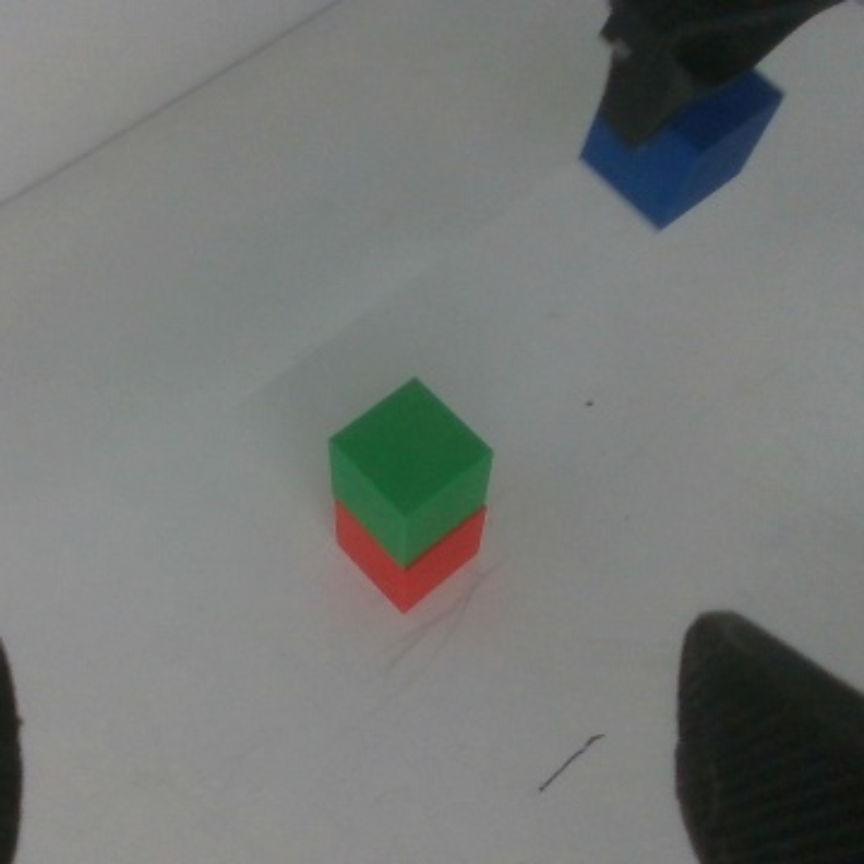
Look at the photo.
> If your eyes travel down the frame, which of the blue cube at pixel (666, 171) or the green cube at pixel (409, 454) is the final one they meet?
the green cube
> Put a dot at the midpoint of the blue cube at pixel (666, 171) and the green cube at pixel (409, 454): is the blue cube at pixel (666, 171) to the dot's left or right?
right
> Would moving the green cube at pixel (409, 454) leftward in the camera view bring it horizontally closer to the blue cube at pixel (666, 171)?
no
